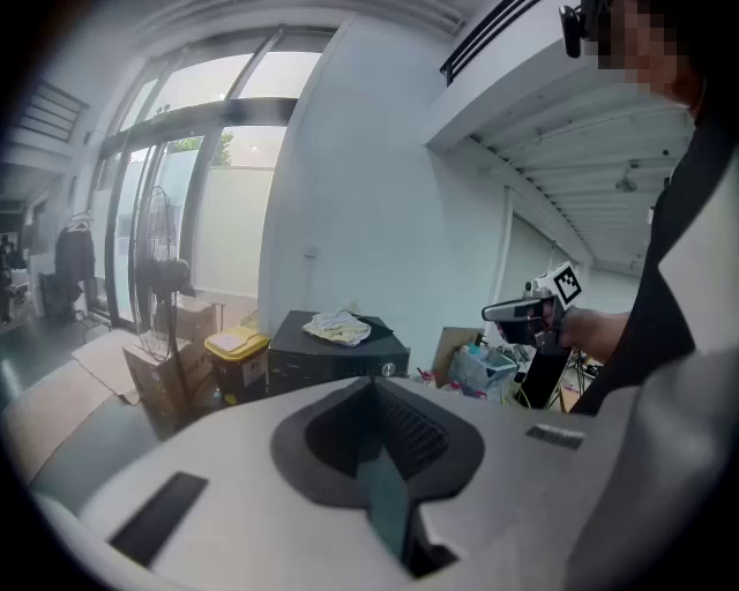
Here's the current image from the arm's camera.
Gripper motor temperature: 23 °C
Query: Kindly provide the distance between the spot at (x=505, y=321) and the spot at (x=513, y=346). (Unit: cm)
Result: approx. 318 centimeters
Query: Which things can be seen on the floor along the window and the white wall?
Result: There is a standing fan, cardboard boxes, a bin with a yellow lid and a dark boxy appliance with a cloth on top.
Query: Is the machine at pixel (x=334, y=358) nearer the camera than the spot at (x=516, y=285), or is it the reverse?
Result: the machine at pixel (x=334, y=358)
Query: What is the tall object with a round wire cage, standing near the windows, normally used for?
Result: It is a fan, normally used to move air and keep people cool.
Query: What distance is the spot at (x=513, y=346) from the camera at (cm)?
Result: approx. 241 centimeters
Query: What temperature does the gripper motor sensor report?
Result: 23 °C
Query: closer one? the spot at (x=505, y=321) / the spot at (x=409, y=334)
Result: the spot at (x=505, y=321)
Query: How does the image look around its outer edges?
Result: Dark and curved, like a fisheye view.
